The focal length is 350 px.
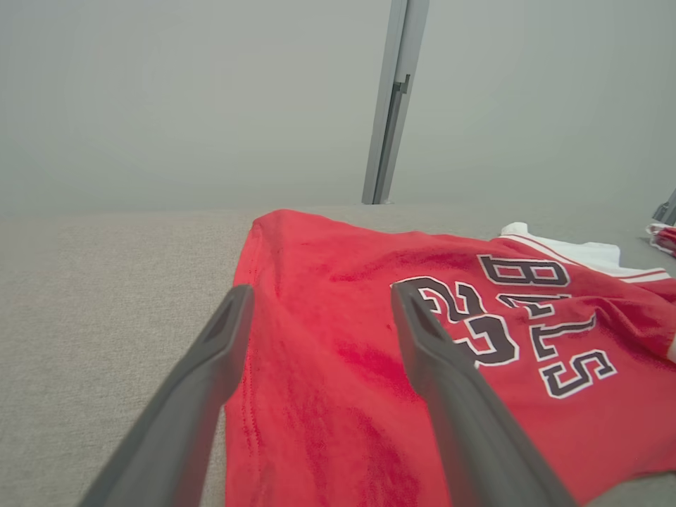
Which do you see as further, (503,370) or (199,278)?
(199,278)

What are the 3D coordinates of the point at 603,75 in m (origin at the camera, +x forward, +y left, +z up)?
(0.782, -0.593, 0.397)

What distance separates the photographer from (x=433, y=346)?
7.7cm

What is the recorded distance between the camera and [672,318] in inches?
9.30

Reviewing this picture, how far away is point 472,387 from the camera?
6.6 cm

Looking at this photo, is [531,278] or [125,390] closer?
[125,390]

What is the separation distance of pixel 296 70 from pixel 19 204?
1.773ft

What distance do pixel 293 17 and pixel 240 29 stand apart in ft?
0.287

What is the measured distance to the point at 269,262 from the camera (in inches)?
11.51

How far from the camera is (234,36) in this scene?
1.828 ft

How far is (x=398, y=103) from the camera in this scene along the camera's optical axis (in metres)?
0.707

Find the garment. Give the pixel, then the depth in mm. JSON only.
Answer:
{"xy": [512, 351], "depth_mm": 235}

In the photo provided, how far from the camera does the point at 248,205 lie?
2.325 feet

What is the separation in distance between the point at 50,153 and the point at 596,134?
45.75 inches

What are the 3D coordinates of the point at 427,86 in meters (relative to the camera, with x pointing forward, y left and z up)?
(0.702, -0.176, 0.331)

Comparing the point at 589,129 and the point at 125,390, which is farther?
the point at 589,129

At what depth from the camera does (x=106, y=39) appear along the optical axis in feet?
1.665

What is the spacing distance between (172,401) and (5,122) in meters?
0.705
